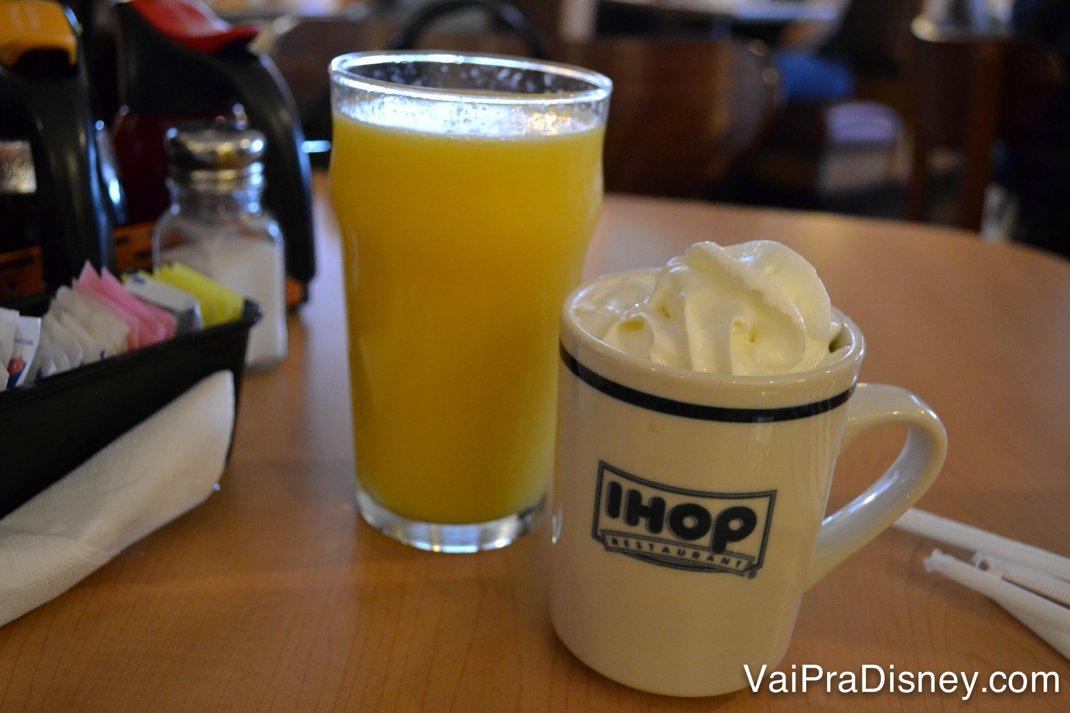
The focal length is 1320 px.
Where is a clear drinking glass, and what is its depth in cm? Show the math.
Location: (459, 279)
Endpoints: (446, 549), (468, 57)
Apparent size = √((468 - 446)² + (549 - 57)²) = 492 px
True size ≈ 14.9 cm
Distance from the camera = focal length · true size / apparent size = 1320 · 14.9 / 492 = 40.0 cm
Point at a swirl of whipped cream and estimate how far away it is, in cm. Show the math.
Location: (718, 311)
Endpoints: (575, 309), (831, 313)
Apparent size = √((831 - 575)² + (313 - 309)²) = 256 px
True size ≈ 6.8 cm
Distance from the camera = focal length · true size / apparent size = 1320 · 6.8 / 256 = 35.1 cm
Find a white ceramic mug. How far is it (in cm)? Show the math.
Location: (711, 506)
Endpoints: (553, 611), (897, 387)
Apparent size = √((897 - 553)² + (611 - 387)²) = 411 px
True size ≈ 10.9 cm
Distance from the camera = focal length · true size / apparent size = 1320 · 10.9 / 411 = 35.0 cm
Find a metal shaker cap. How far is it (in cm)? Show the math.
Location: (216, 157)
Endpoints: (167, 154), (260, 159)
Apparent size = √((260 - 167)² + (159 - 154)²) = 93 px
True size ≈ 3.5 cm
Distance from the camera = focal length · true size / apparent size = 1320 · 3.5 / 93 = 49.7 cm
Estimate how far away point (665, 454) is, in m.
0.339
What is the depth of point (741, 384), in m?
0.330
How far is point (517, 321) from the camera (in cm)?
39.9
